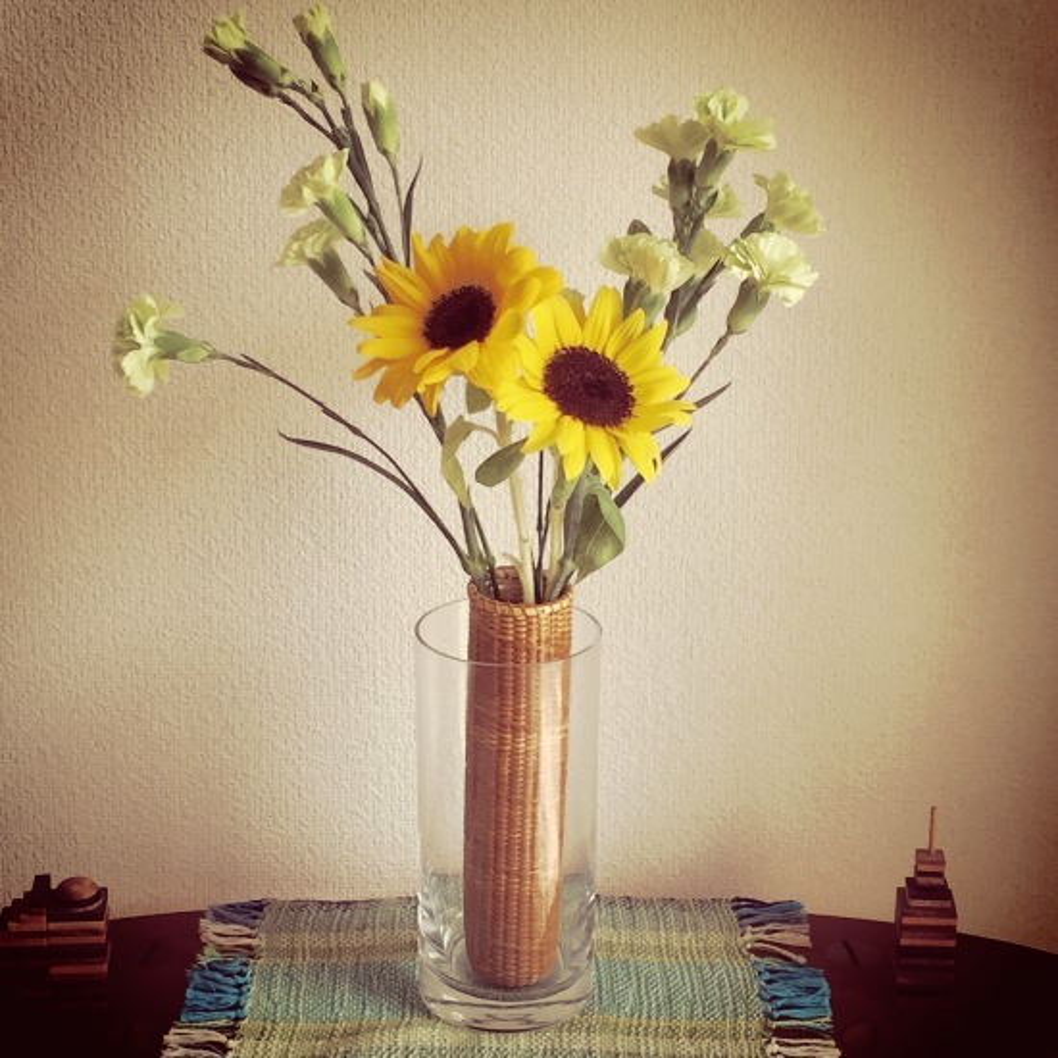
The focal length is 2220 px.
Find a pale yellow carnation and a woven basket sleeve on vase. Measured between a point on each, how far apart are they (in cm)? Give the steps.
Pale yellow carnation: pixel (649, 260), depth ≈ 119.2 cm
Woven basket sleeve on vase: pixel (514, 785), depth ≈ 129.6 cm
Offset across the image ≈ 30.3 cm
Depth offset = 129.6 − 119.2 = 10.4 cm
Distance = √(offset across the image² + depth offset²) = √(30.3² + 10.4²) = 32.0 cm
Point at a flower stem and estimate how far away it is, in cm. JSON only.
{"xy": [356, 433], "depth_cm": 128.2}
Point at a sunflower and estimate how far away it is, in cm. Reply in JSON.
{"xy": [453, 314], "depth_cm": 121.9}
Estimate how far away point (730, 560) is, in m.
1.47
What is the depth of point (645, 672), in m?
1.49
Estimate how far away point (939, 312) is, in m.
1.42
